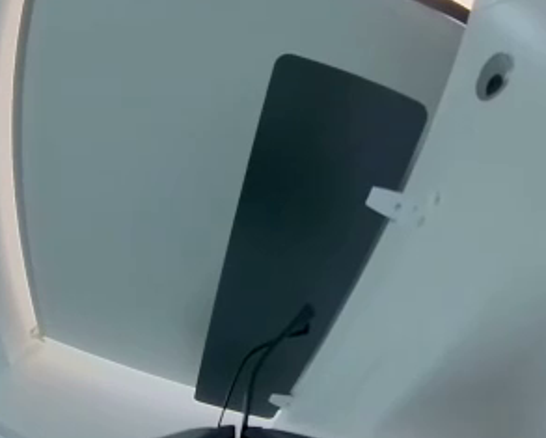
> Can you tell me which is farther away, point (x=151, y=192) or point (x=386, y=291)?
From the camera's viewpoint, the farther of point (x=151, y=192) and point (x=386, y=291) is point (x=151, y=192).
> How far off is point (x=483, y=347) from point (x=386, y=291)? A rough figure will do.
Measured point to point, point (x=386, y=291) and point (x=483, y=347) are 20 cm apart.
> is the camera less than 36 cm away from point (x=146, y=84)
nope
> Depth of point (x=138, y=355) from the viewer? A rough figure will do.
Point (x=138, y=355) lies at roughly 81 cm from the camera.
> In this picture, how far from the camera is point (x=483, y=347)? A rough figure will do.
The camera's distance to point (x=483, y=347) comes out to 19 cm.
> What is the direct line distance between point (x=138, y=355) and point (x=146, y=84)? A rough figure will do.
A straight line from point (x=138, y=355) to point (x=146, y=84) would be 81 cm long.
